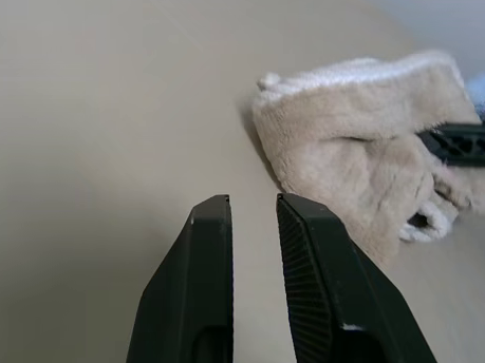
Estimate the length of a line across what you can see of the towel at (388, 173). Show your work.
True span ≈ 11.5 cm
Endpoints: (342, 63), (417, 241)
Span in pixels = √((417 - 342)² + (241 - 63)²) = 193 px
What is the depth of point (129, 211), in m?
0.163
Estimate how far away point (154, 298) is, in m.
0.066
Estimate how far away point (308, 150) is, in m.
0.218
